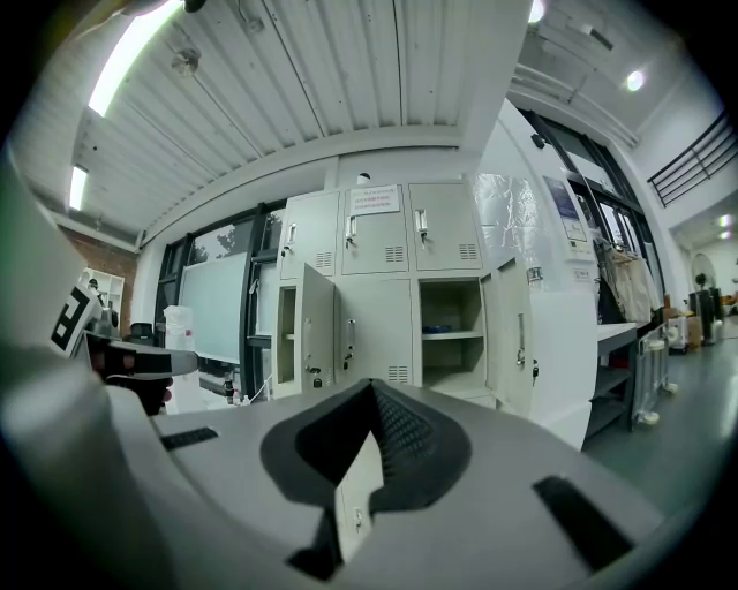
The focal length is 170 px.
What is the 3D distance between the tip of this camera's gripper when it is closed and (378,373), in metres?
0.537

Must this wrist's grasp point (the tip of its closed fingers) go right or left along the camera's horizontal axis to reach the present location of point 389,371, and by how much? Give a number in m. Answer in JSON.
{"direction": "right", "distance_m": 0.066}

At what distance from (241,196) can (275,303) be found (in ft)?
6.016

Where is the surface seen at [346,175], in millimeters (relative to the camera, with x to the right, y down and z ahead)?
(-223, -1034, 1316)

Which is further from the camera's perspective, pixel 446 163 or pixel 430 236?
pixel 446 163

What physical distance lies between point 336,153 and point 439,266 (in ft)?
4.949

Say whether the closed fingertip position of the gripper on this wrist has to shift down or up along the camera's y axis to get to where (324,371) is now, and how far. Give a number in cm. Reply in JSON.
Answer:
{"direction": "down", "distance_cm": 19.3}

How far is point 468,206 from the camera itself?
2.128ft

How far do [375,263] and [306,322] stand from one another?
13.97 inches

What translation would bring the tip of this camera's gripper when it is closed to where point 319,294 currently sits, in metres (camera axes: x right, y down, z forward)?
(-0.156, -0.058, 0.421)

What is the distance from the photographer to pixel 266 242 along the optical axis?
171.8cm

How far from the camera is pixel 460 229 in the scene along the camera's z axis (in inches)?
25.12

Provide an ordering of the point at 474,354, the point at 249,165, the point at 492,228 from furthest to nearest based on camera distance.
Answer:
the point at 249,165 → the point at 474,354 → the point at 492,228

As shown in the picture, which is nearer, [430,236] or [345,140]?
[430,236]

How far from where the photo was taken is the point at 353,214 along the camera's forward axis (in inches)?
28.14

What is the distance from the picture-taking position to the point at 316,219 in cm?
74.0

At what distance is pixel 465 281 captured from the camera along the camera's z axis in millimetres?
661

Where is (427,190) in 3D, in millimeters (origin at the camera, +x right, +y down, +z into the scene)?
(242, -468, 687)

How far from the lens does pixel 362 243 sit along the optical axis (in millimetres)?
686

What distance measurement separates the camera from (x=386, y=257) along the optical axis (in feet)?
2.171

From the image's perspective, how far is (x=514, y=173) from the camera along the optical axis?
43.03 inches

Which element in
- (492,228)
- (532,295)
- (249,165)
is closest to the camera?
(532,295)

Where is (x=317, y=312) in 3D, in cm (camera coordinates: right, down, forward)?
(-16.4, 5.0, 50.7)

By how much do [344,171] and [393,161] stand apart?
437mm

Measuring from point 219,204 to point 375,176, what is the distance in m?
1.967

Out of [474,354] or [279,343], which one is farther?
[474,354]

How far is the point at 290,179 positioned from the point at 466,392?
84.49 inches
